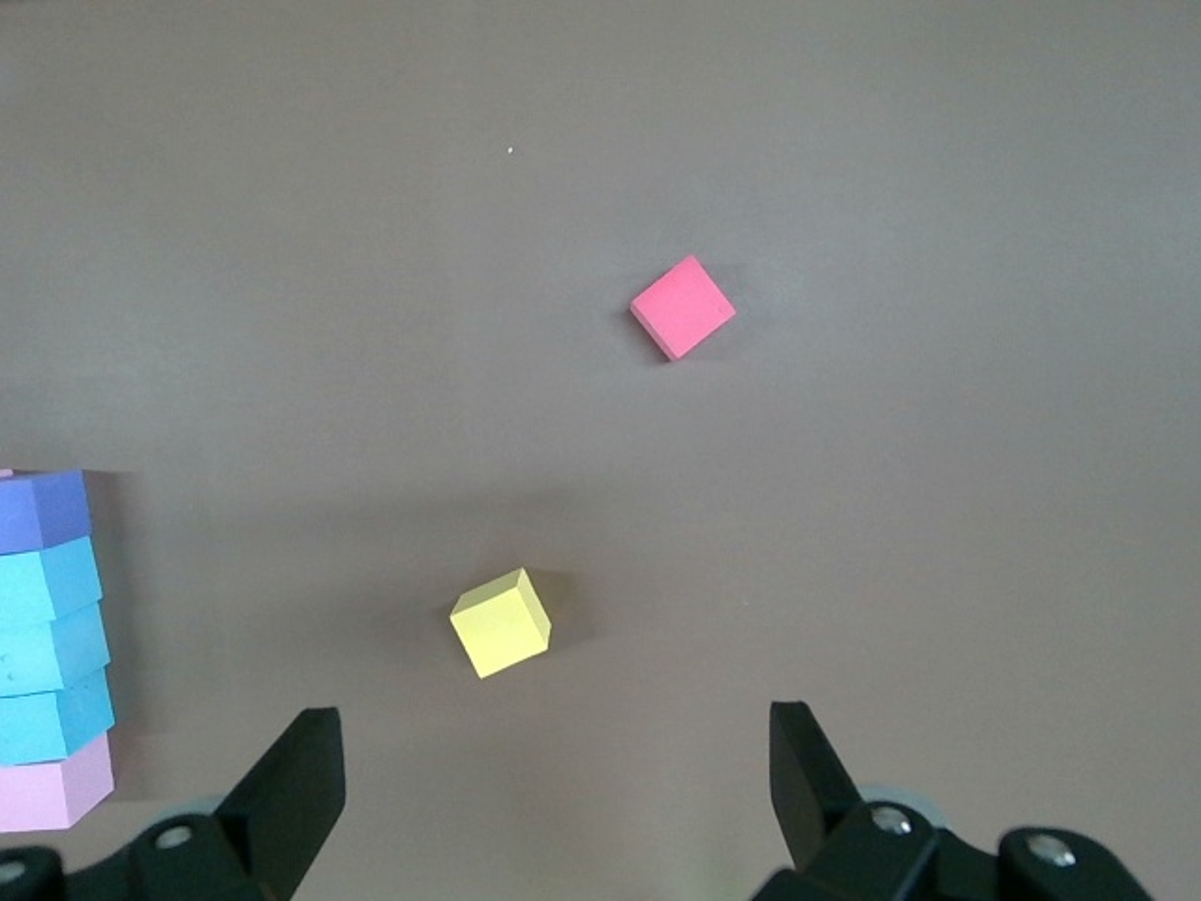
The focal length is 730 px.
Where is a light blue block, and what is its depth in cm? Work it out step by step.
Position in the image: (51, 723)
Edge pixels: (45, 693), (64, 756)
Size in the image = sqrt((64 - 45)**2 + (756 - 693)**2) = 66 px
Physical size ~ 5.6 cm
Distance = focal length * physical size / size in the image = 730 * 5.6 / 66 = 61.9 cm
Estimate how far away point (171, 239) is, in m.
0.622
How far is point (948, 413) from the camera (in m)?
0.634
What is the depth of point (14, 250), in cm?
62.3
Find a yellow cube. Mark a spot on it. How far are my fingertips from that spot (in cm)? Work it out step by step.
Where the fingertips would meet: pixel (557, 717), depth ~ 16.4 cm
Yellow cube: pixel (501, 624), depth ~ 59.8 cm
Forward = object depth - fingertip depth = 59.8 - 16.4 = 43.4 cm
Right of the fingertips ~ -7.4 cm
Down from the fingertips ~ 8.1 cm
Distance = sqrt(forward**2 + right**2 + down**2) = sqrt(43.4**2 + (-7.4)**2 + 8.1**2) = 44.8 cm
